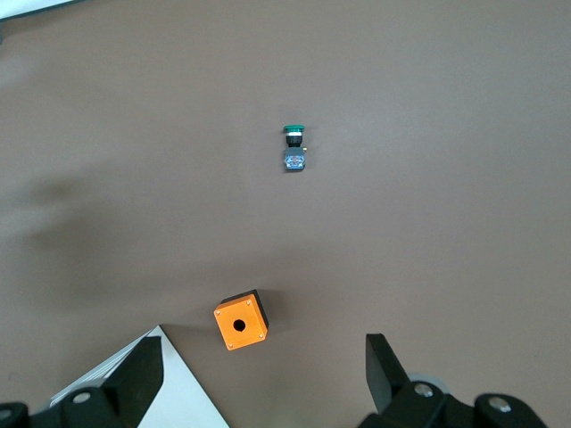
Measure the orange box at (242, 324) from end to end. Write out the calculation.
Actual size ≈ 9.1 cm
Edges: (233, 296), (249, 344)
Apparent size = √((249 − 233)² + (344 − 296)²) = 51 px
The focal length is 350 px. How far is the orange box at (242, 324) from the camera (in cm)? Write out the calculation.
Distance from the camera = focal length × actual size ÷ apparent size = 350 × 9.1 ÷ 51 = 62.5 cm
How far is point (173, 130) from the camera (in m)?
0.653
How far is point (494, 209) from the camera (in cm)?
62.3
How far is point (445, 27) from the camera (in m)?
0.599
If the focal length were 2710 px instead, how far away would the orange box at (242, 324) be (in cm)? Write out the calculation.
Distance from the camera = focal length × actual size ÷ apparent size = 2710 × 9.1 ÷ 51 = 483.5 cm
